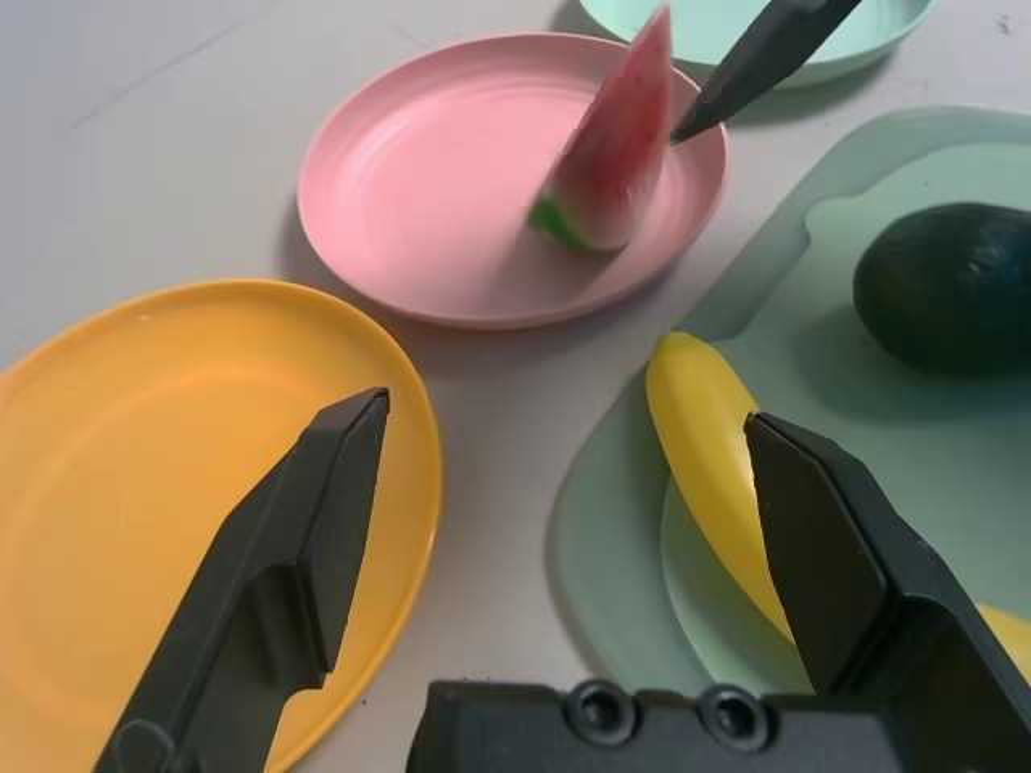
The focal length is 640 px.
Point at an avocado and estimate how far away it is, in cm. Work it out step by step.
Pixel: (943, 281)
Edges: (942, 206), (942, 372)
Apparent size = 372 - 206 = 166 px
Real size ≈ 5.7 cm
Depth = focal length × real size / apparent size = 640 × 5.7 / 166 = 22.0 cm
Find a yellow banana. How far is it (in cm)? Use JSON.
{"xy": [699, 401], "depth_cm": 19.8}
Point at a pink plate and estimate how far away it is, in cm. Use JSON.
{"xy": [424, 173], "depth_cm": 32.2}
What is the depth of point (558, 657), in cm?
20.0
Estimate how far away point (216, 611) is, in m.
0.072
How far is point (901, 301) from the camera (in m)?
0.218
